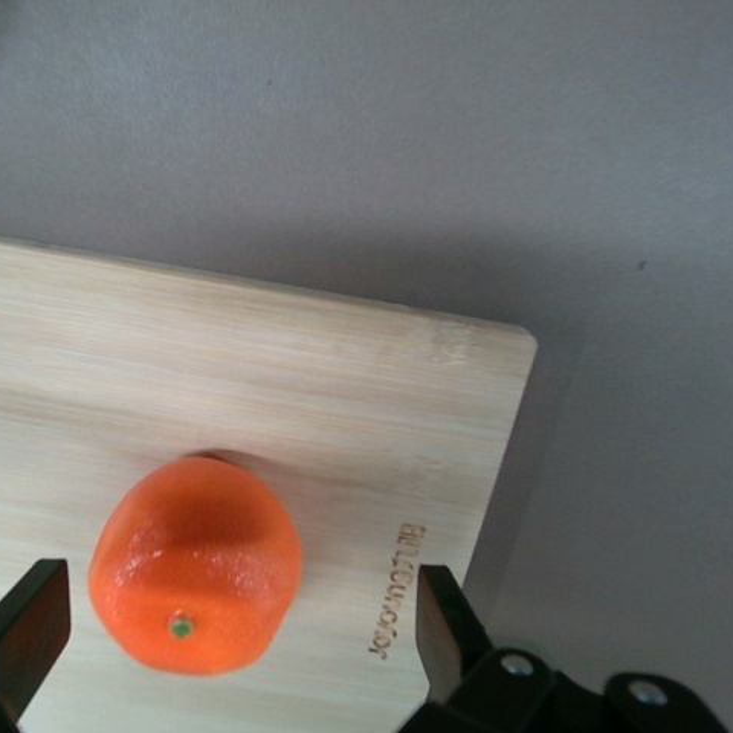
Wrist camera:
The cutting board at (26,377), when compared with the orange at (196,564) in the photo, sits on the left.
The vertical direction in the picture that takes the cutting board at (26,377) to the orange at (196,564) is down.
